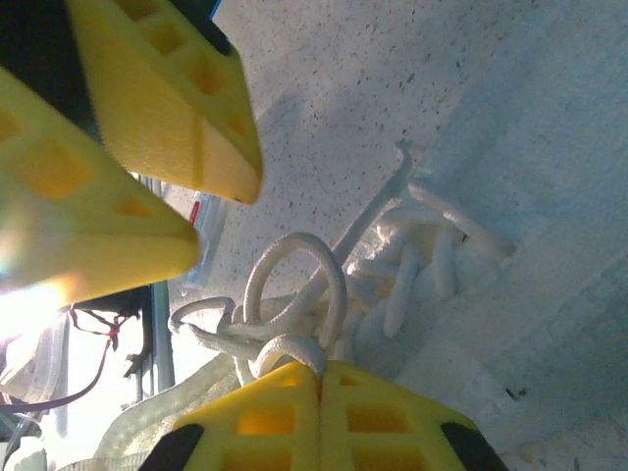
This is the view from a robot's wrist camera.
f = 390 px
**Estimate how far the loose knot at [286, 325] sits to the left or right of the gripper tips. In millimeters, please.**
left 9

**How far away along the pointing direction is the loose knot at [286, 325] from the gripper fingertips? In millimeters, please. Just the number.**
14

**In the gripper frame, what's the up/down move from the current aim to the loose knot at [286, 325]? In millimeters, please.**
up 6

